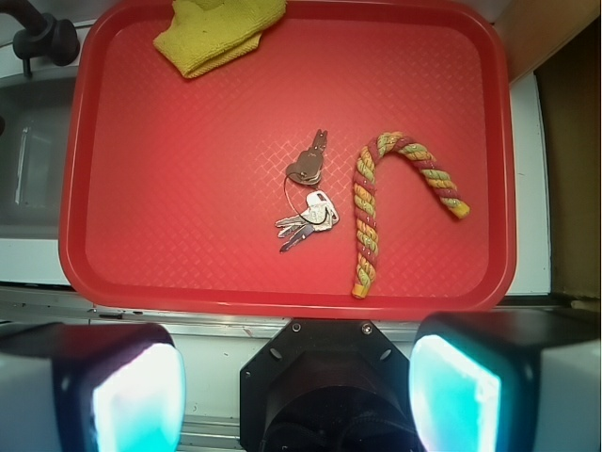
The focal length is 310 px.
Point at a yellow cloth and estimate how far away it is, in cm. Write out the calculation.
Location: (217, 32)
Edge pixels: (153, 39), (259, 39)
Span in the image = 259 − 153 = 106 px
Real span ≈ 10.3 cm
Depth = focal length × real span ÷ span in the image = 310 × 10.3 ÷ 106 = 30.1 cm
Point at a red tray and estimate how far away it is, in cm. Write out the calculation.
Location: (189, 188)
Edge pixels: (67, 160), (512, 160)
Span in the image = 512 − 67 = 445 px
Real span ≈ 41.7 cm
Depth = focal length × real span ÷ span in the image = 310 × 41.7 ÷ 445 = 29.0 cm
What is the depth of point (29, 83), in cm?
30.9
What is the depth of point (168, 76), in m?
0.300
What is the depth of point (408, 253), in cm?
28.2
